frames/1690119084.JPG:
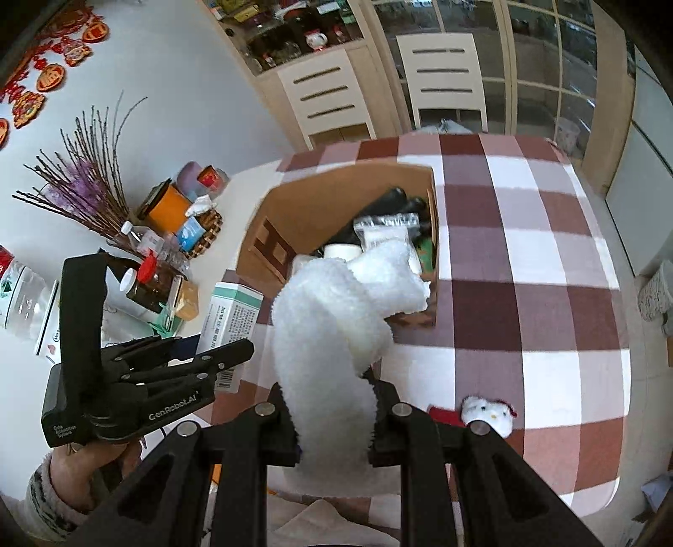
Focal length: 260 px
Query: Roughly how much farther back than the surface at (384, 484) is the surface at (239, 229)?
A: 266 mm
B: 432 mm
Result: B: 432 mm
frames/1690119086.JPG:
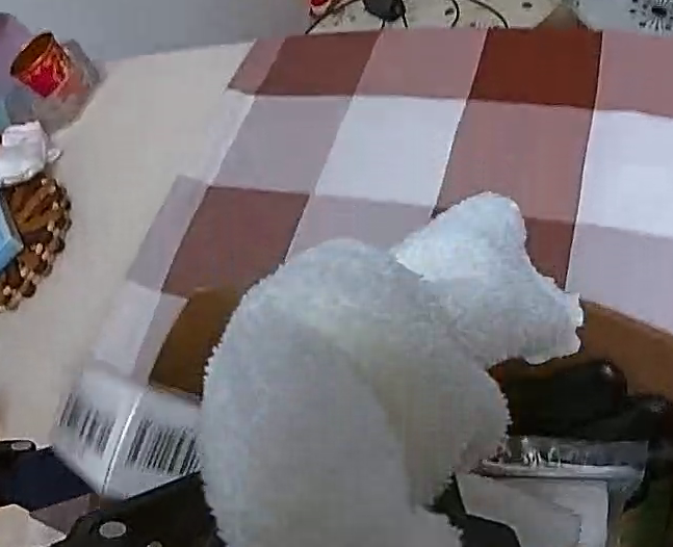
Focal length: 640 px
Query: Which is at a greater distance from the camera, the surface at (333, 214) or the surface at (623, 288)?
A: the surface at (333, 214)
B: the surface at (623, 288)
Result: A: the surface at (333, 214)
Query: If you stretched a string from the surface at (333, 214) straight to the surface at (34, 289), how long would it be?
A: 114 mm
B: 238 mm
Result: B: 238 mm
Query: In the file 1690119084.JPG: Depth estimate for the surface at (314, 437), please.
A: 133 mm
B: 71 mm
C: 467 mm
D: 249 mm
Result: B: 71 mm
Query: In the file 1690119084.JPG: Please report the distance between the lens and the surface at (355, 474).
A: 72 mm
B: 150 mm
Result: A: 72 mm
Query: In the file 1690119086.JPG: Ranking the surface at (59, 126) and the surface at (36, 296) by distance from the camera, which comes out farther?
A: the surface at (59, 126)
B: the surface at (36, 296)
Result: A: the surface at (59, 126)
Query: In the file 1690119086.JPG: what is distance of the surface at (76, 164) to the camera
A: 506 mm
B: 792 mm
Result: A: 506 mm
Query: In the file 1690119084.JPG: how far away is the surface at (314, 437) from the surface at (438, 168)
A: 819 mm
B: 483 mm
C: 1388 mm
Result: B: 483 mm
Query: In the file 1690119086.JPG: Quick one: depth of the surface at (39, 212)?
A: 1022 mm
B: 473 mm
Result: B: 473 mm
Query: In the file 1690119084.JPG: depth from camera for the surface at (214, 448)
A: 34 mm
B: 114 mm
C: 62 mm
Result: C: 62 mm
